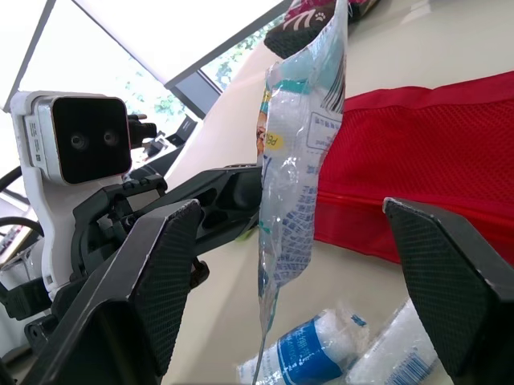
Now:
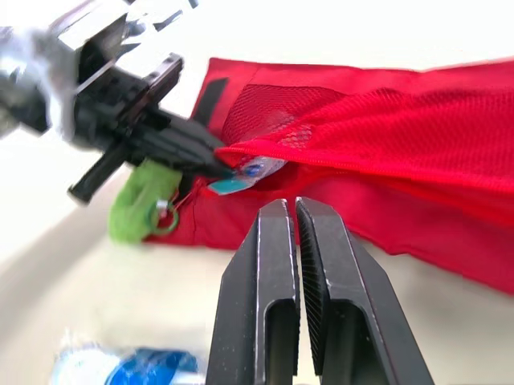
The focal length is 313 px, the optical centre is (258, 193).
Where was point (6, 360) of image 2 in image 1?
out of view
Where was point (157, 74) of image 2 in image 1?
[219, 170]
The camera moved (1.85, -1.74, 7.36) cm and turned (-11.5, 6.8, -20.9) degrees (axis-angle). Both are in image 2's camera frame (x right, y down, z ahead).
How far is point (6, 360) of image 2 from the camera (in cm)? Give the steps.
Same point in image 1: out of view, so can't triangulate
Depth by eye ≈ 21.1 cm
